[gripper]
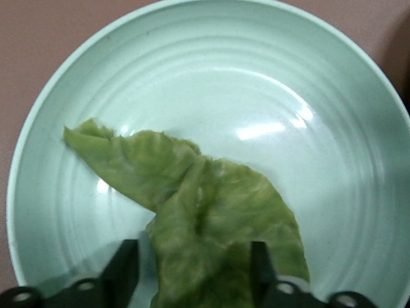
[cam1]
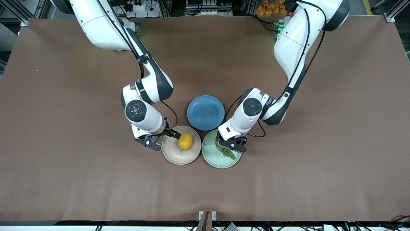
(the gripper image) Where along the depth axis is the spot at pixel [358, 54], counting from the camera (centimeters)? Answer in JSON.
{"estimate_cm": 16.3}
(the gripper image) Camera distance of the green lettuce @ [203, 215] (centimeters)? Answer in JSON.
{"estimate_cm": 16.0}
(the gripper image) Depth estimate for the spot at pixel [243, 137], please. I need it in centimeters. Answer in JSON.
{"estimate_cm": 17.5}
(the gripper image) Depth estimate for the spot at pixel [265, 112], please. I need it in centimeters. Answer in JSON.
{"estimate_cm": 17.7}
